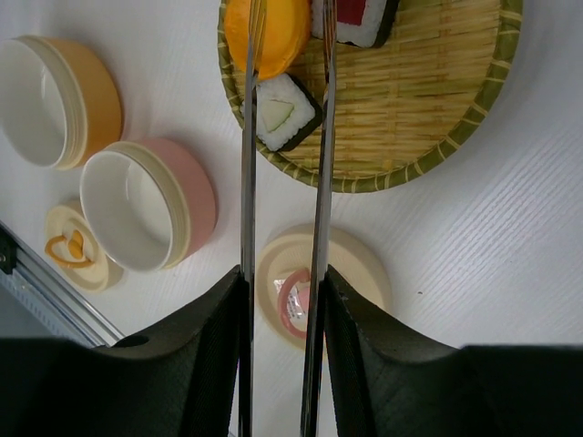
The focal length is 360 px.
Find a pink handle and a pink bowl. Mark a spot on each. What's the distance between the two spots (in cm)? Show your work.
Pink handle: at (301, 275), depth ≈ 28.1 cm
Pink bowl: at (191, 177), depth ≈ 29.1 cm
Gap across the image ≈ 11.9 cm
Depth gap = 29.1 − 28.1 = 1.0 cm
Distance = √(gap across the image² + depth gap²) = √(11.9² + 1.0²) = 11.9 cm
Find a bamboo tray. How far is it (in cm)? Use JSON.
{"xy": [414, 96], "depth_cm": 20.8}
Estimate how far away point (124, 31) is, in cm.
30.1
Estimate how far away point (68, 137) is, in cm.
29.7
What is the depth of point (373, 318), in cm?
9.0
